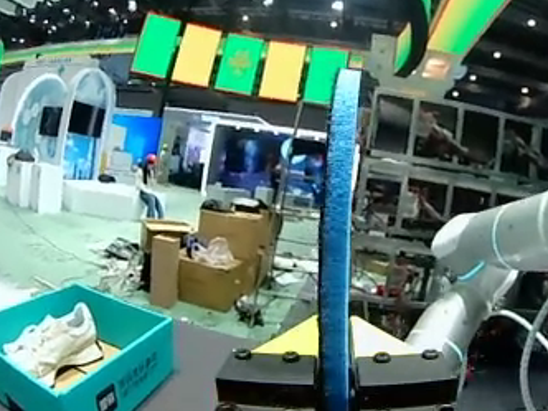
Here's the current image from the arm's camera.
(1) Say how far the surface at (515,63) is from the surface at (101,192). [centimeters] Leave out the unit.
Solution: 822.5
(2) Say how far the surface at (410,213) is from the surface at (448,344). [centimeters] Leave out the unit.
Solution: 174.3
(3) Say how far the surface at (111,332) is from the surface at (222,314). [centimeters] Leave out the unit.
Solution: 221.0
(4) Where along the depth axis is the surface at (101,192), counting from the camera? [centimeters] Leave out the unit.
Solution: 498.4
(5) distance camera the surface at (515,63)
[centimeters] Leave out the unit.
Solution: 564.0
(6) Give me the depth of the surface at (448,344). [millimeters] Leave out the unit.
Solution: 449
